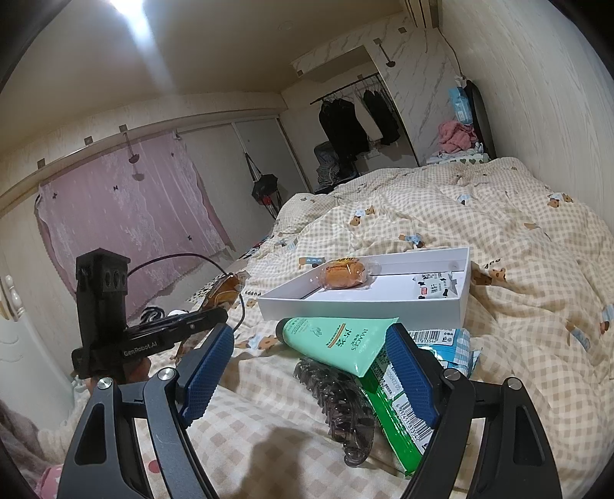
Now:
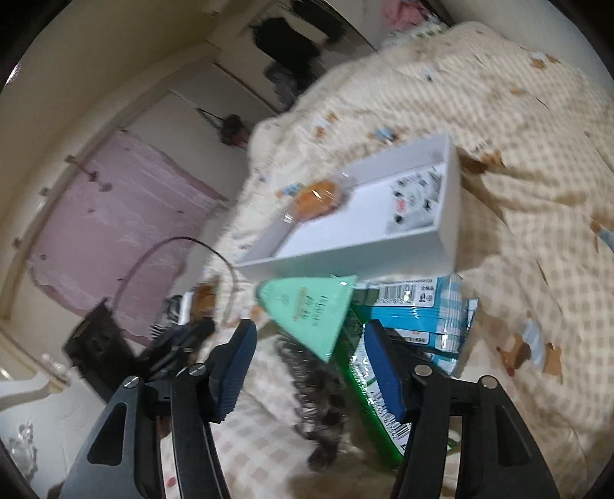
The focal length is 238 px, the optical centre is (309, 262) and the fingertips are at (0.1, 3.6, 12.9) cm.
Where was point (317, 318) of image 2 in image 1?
[356, 345]
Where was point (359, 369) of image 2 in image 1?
[387, 388]
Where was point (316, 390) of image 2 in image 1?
[345, 403]
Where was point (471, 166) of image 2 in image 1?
[479, 278]
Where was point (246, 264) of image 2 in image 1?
[273, 299]
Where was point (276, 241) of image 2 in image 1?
[301, 293]
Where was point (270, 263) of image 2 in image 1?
[299, 303]
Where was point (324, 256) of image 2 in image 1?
[357, 305]
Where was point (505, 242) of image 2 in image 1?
[496, 332]
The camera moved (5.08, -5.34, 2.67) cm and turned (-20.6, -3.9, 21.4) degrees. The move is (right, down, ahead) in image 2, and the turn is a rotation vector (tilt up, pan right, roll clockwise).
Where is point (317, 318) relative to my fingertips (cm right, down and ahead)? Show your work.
In image 1: (356, 345)
Lens distortion: small
Without the rotation = (356, 345) rotated by (20.6, 3.9, -21.4) degrees = (381, 234)
Parallax in y = 234 - 318 = -84 px
Pixels from centre = 234 - 262 = -28 px
Depth = (focal length * move down - pixels from centre * move ahead) / parallax = (238 * (-5.34) - (-28) * 2.67) / (-84) = (-1270.92 - (-74.76)) / (-84) = -1196.16 / (-84) = 14.2 cm
Right of the camera = (x - centre x) * depth / focal length = (317 - 309) * 14.2 / 238 = 0.5 cm
Down from the camera = (y - centre y) * depth / focal length = (318 - 262) * 14.2 / 238 = 3.3 cm
Offset = (right, down, depth) - fingertips = (0.5, 3.3, 14.2) - (0.1, 3.6, 12.9) = (0.4, -0.3, 1.3) cm
Is that point where the fingertips would close? maybe
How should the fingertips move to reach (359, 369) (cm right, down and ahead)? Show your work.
In image 1: (387, 388)
Lens distortion: noticeable, but triangulation still works here
Without the rotation = (387, 388) rotated by (20.6, 3.9, -21.4) degrees = (420, 260)
Parallax in y = 260 - 369 = -109 px
Pixels from centre = 260 - 262 = -2 px
Depth = (focal length * move down - pixels from centre * move ahead) / parallax = (238 * (-5.34) - (-2) * 2.67) / (-109) = (-1270.92 - (-5.34)) / (-109) = -1265.58 / (-109) = 11.6 cm
Right of the camera: about 2.7 cm
Down from the camera: about 5.7 cm
Offset = (right, down, depth) - fingertips = (2.7, 5.7, 11.6) - (0.1, 3.6, 12.9) = (2.6, 2.1, -1.3) cm
Is that point where the fingertips would close? maybe
